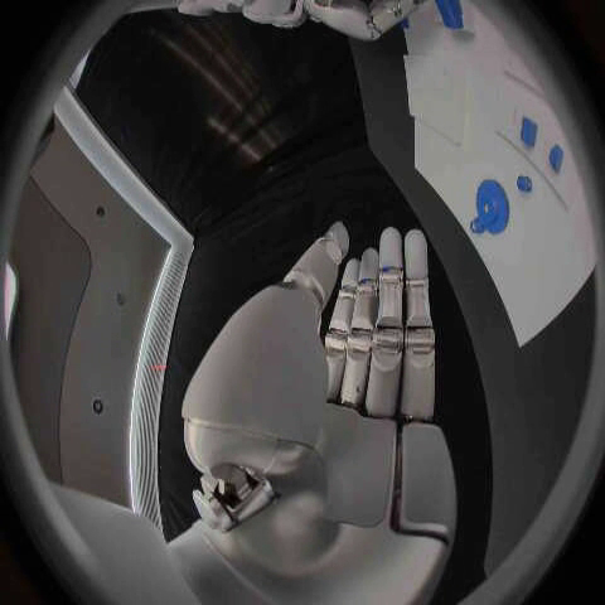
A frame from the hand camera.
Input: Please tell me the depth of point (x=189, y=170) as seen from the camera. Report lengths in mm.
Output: 1069mm
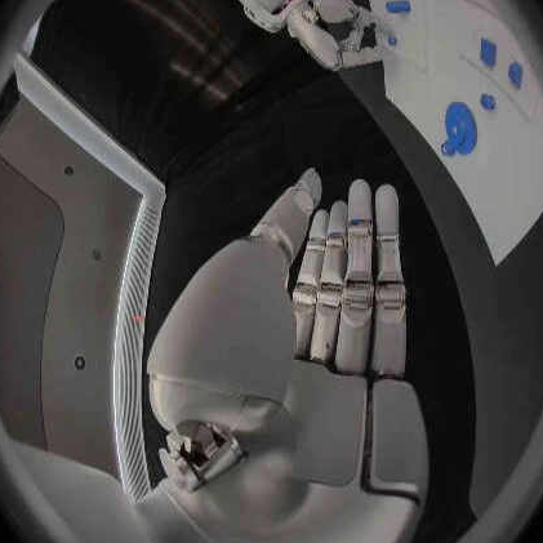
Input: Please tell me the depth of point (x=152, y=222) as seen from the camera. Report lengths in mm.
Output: 1289mm
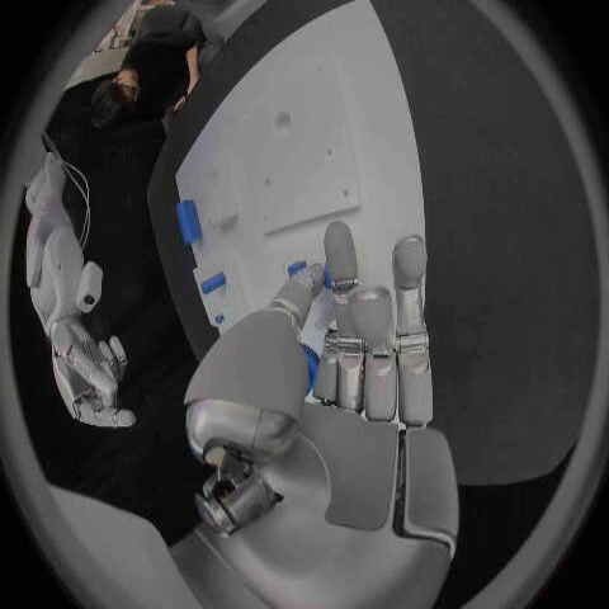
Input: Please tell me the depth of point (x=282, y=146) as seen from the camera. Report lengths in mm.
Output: 133mm
